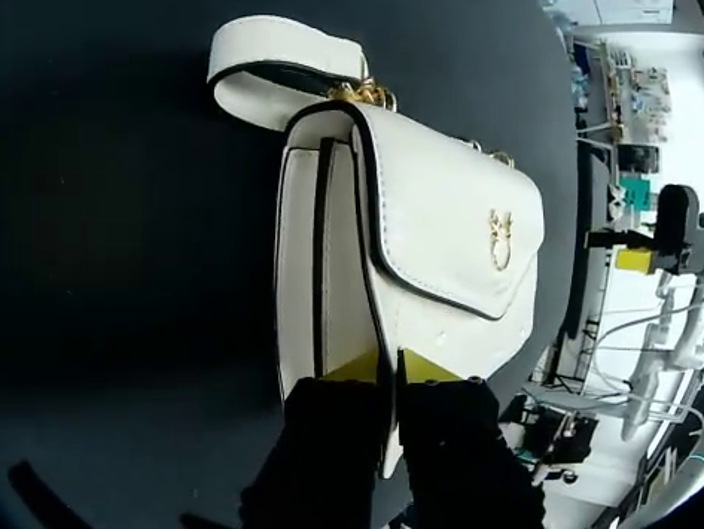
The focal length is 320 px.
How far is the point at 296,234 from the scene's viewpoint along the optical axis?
123mm

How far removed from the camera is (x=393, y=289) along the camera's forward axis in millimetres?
108

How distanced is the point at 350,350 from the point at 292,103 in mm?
106

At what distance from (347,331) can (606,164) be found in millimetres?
4585

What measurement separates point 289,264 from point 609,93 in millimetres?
4812

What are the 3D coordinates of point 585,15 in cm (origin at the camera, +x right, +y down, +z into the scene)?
(271.1, -297.3, 206.4)

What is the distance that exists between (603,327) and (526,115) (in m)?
4.849

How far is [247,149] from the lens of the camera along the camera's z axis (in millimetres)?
122

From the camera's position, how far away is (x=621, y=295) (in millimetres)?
3268

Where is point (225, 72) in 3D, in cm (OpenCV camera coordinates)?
(-4.4, -6.2, 8.4)

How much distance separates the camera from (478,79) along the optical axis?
0.233m

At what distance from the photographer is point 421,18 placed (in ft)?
0.573

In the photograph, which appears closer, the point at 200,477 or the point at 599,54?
the point at 200,477

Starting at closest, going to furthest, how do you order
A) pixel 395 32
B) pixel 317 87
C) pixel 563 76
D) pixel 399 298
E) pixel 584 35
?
pixel 399 298 < pixel 317 87 < pixel 395 32 < pixel 563 76 < pixel 584 35

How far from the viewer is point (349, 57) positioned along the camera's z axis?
0.116 m

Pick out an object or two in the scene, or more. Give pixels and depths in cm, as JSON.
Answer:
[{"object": "bag", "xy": [429, 221], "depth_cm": 11.5}]

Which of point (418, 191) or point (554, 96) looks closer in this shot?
point (418, 191)

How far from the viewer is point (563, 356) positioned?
3.855 m
